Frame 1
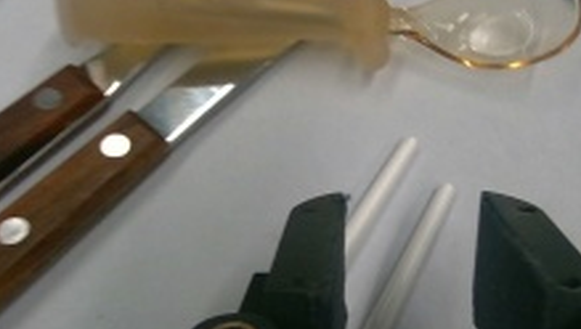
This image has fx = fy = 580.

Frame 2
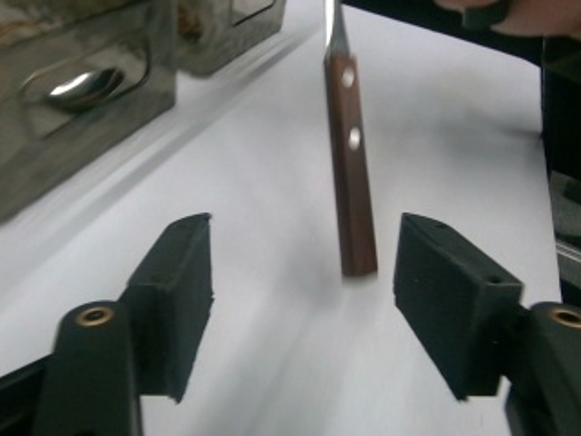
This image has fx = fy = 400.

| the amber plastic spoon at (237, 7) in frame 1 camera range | 14 cm |
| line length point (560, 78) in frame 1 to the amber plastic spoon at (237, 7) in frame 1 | 9 cm |
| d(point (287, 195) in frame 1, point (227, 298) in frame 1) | 3 cm |
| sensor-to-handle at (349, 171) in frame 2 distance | 16 cm |
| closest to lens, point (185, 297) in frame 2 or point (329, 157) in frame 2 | point (185, 297) in frame 2 |
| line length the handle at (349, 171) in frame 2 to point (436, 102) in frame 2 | 23 cm |
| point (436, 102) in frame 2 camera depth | 35 cm |
